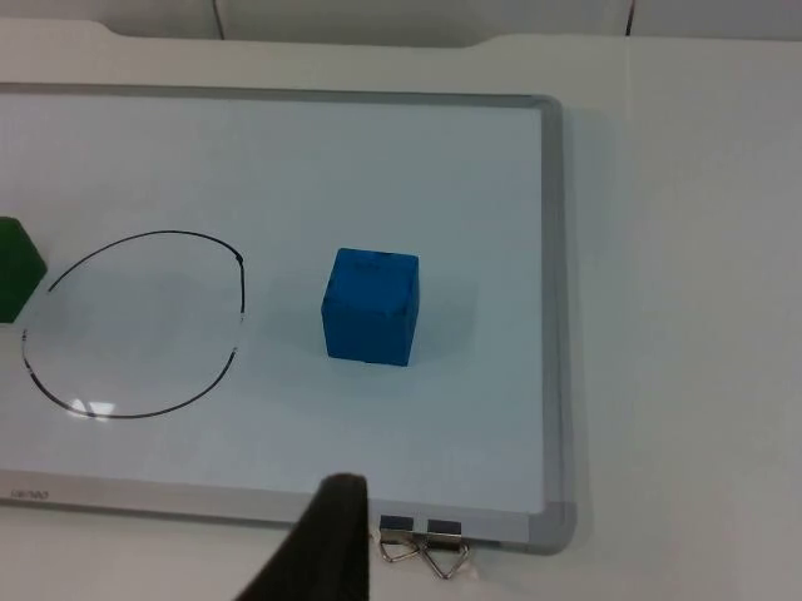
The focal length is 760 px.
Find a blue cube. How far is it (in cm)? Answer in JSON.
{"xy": [371, 299], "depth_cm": 42.9}
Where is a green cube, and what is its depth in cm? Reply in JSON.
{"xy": [23, 268], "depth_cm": 50.5}
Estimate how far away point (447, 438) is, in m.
0.429
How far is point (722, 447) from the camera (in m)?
0.425
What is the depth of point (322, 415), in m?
0.444
